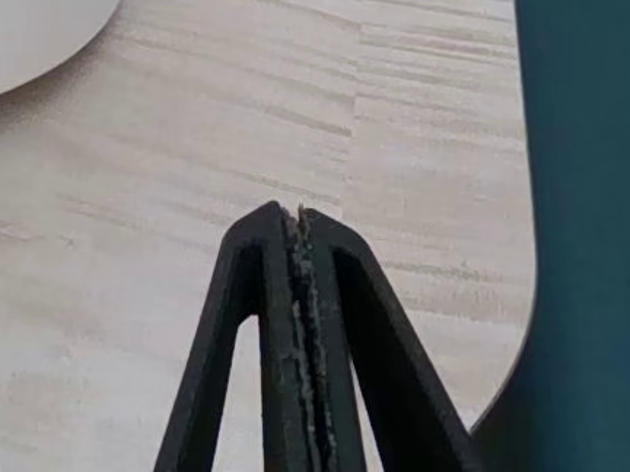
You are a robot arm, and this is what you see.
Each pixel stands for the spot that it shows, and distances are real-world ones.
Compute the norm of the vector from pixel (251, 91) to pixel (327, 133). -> 3.5 centimeters.
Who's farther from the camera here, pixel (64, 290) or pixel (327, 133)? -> Pixel (327, 133).
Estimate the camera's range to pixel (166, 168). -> 32.4 centimeters.
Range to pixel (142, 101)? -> 34.6 centimeters.
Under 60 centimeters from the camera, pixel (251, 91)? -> Yes.
